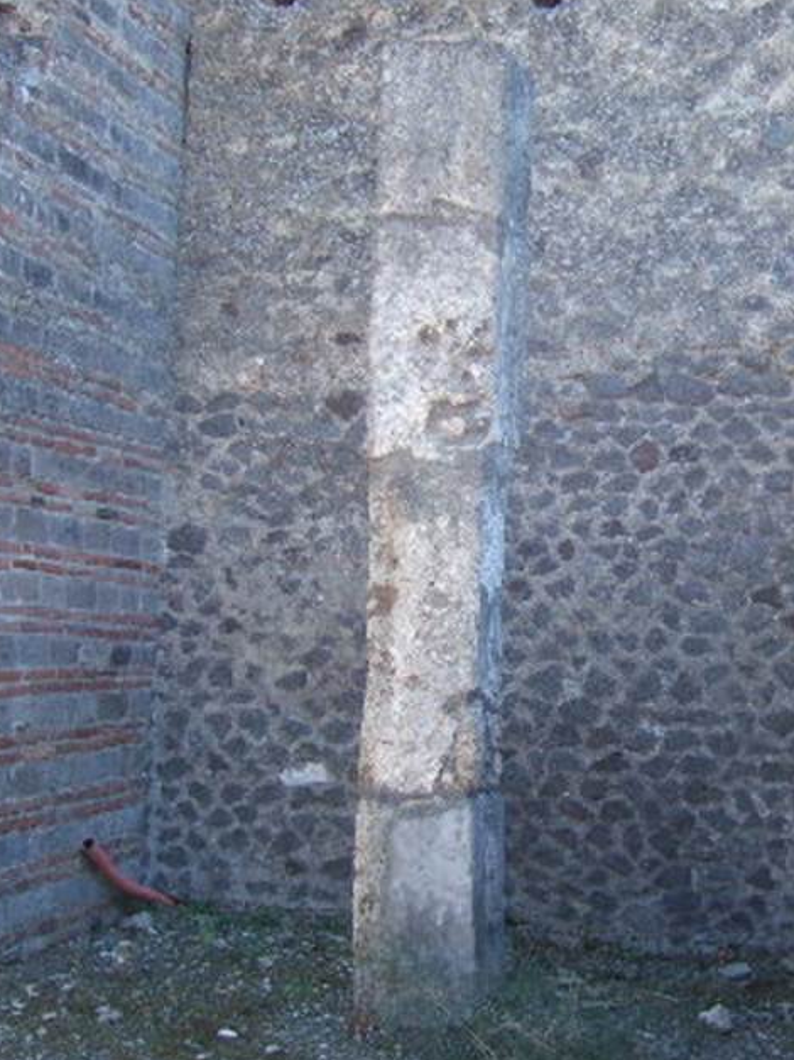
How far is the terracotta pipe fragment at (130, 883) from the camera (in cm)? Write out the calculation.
Edge pixels: (82, 842), (172, 906)
Actual size ≈ 44.3 cm
Size in the image = √((172 - 82)² + (906 - 842)²) = 110 px
Focal length ≈ 1840 px
Distance = focal length · actual size / size in the image = 1840 · 44.3 / 110 = 741.0 cm
